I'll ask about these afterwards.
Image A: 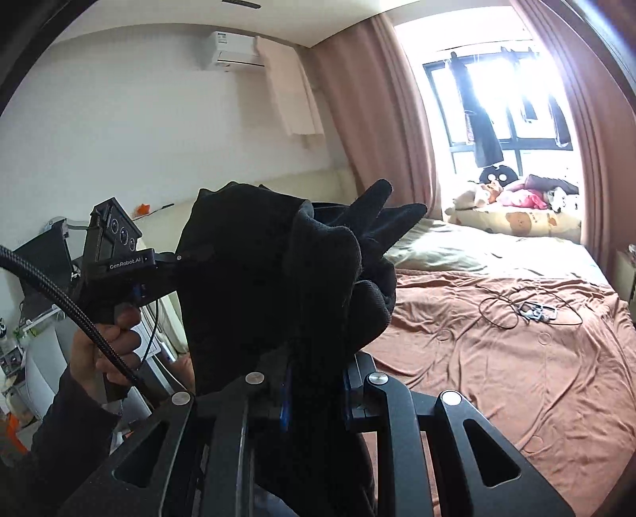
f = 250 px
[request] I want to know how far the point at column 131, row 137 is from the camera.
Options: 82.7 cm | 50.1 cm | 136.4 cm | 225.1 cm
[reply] 82.7 cm
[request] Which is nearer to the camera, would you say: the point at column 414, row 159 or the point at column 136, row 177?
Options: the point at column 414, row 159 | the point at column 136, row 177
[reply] the point at column 136, row 177
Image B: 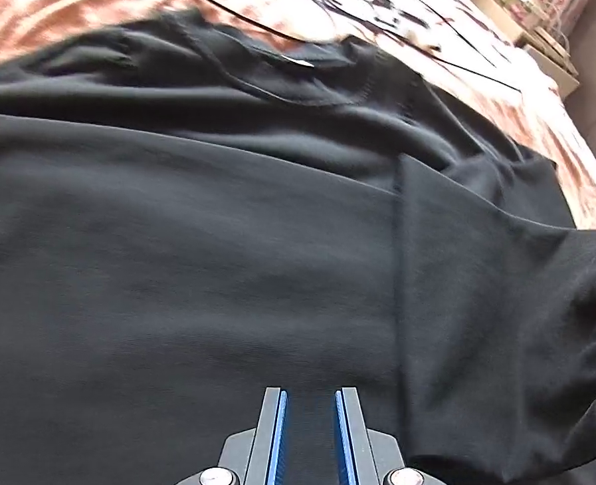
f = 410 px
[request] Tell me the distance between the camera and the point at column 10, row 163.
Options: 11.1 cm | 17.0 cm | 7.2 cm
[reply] 17.0 cm
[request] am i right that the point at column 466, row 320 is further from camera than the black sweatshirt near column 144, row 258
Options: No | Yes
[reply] Yes
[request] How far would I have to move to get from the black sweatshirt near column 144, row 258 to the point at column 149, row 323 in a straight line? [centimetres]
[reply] 3.1 cm
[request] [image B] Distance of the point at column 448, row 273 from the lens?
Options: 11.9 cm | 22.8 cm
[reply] 22.8 cm
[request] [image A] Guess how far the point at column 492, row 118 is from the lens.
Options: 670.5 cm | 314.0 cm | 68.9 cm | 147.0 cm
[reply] 147.0 cm
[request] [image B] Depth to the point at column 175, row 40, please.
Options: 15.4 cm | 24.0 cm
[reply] 24.0 cm
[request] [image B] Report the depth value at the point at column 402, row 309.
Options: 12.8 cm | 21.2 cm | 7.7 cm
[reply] 21.2 cm
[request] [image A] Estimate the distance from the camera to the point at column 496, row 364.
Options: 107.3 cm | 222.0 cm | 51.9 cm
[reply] 51.9 cm
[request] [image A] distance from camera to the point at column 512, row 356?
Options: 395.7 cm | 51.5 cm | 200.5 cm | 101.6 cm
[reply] 51.5 cm
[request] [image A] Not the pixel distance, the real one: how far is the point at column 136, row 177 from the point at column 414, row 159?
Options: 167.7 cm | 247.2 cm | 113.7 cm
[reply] 167.7 cm
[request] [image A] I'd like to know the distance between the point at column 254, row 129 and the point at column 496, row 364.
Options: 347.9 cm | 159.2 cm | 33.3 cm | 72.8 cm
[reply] 159.2 cm
